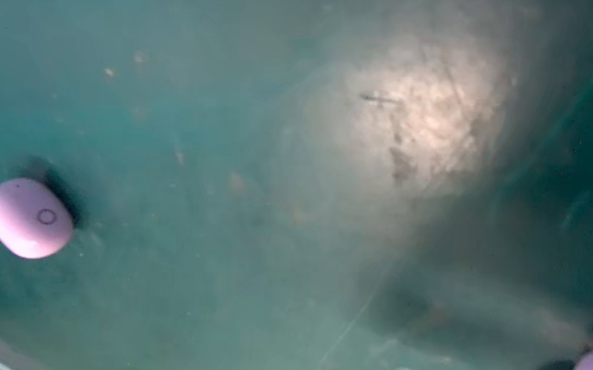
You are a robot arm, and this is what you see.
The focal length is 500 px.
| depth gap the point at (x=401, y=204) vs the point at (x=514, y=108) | 22 millimetres |
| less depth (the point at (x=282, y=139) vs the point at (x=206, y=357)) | the point at (x=282, y=139) |
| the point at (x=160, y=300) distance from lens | 162 millimetres |
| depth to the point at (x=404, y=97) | 82 millimetres |
